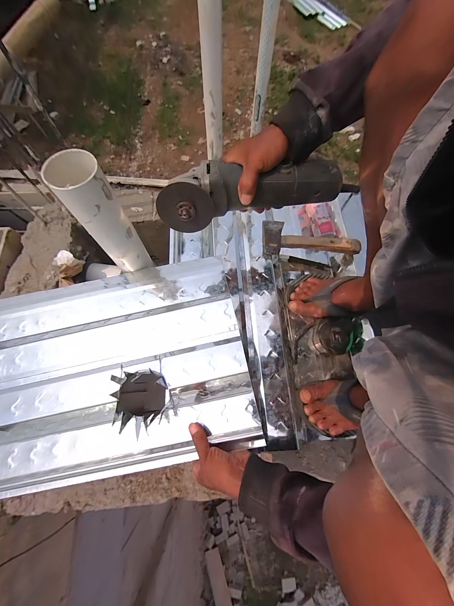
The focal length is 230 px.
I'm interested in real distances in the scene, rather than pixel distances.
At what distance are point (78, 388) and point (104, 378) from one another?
4.9 cm

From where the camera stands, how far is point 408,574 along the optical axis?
0.269ft

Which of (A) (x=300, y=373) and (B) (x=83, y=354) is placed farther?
(A) (x=300, y=373)

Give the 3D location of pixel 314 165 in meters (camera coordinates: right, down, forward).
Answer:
(0.128, -0.203, 0.332)

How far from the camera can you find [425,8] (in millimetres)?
158

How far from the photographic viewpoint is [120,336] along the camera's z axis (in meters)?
0.427

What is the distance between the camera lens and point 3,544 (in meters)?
0.399

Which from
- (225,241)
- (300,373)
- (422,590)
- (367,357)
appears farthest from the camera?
(225,241)

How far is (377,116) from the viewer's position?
22.0cm

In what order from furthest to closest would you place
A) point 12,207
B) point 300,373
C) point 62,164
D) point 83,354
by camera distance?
point 12,207, point 300,373, point 83,354, point 62,164

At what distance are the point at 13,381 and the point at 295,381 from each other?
54.7 centimetres

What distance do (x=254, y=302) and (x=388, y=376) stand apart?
0.355 meters

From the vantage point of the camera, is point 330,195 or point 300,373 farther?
point 300,373

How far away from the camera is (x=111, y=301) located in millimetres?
496

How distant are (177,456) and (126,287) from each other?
1.144 feet

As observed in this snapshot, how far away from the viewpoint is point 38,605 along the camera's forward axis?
0.455m

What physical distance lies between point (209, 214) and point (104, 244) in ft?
0.720

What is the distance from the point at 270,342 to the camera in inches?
18.65

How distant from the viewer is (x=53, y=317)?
1.617 feet

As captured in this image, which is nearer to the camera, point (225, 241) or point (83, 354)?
point (83, 354)

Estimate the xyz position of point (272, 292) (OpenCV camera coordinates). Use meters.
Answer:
(0.103, -0.023, 0.509)

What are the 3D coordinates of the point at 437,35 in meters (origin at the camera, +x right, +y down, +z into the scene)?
(0.146, -0.185, 0.156)

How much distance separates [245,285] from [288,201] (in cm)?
20.6
